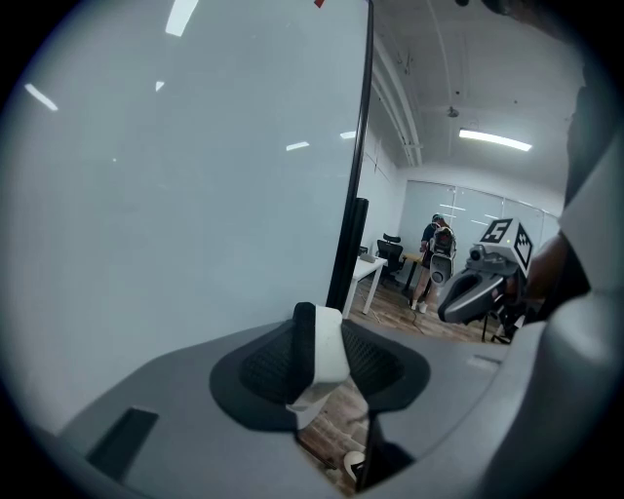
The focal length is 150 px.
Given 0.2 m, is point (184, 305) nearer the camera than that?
Yep.

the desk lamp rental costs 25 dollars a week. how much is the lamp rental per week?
it's 25 dollars a week.

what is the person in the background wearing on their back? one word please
backpack

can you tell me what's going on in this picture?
a wide-angle view from a gripper holding a black and white object in front of a big glossy board, with someone standing by desks at the far end of the room.

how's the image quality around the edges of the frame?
dark corners, fisheye distortion

